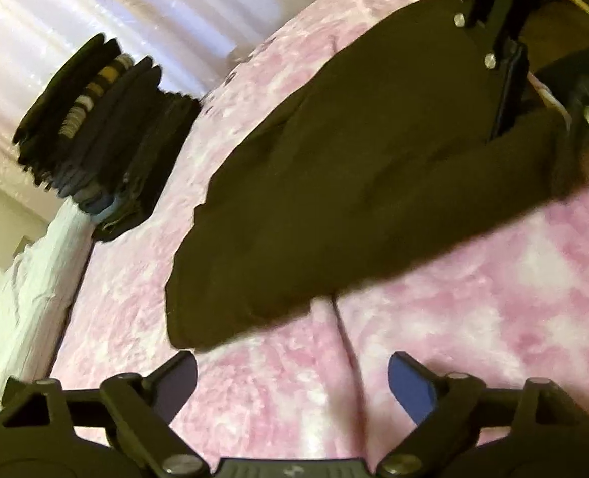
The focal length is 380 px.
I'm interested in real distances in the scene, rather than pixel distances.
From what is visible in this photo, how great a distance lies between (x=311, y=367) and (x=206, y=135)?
58.8cm

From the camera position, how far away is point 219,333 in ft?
0.958

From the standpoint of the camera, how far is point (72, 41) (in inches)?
48.67

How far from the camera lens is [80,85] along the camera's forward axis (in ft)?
2.205

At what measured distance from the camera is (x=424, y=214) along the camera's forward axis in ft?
0.668

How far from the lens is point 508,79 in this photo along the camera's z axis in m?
0.181

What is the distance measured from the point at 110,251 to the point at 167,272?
15.45 inches

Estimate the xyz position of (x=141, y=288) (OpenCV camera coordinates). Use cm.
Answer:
(-22.6, 7.0, 52.2)

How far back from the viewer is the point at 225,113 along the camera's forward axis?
2.253 feet

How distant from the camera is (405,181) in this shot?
22.9cm

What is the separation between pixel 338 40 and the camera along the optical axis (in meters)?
0.485

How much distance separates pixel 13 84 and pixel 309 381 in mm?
1935

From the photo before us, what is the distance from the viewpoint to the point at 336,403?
18.9 centimetres

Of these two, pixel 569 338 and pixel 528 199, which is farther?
pixel 528 199

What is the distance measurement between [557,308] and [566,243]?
35mm

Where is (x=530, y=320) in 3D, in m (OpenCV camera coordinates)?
(0.108, 0.035, 0.144)

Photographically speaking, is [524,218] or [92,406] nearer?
[92,406]

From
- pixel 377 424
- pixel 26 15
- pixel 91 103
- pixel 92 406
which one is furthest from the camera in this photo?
pixel 26 15

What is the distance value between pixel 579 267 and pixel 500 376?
0.064 metres

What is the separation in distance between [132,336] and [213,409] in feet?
0.819

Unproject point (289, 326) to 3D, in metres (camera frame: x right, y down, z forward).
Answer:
(-0.003, 0.059, 0.250)

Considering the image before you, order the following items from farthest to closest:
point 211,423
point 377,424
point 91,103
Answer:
1. point 91,103
2. point 211,423
3. point 377,424

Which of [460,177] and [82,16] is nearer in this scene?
[460,177]
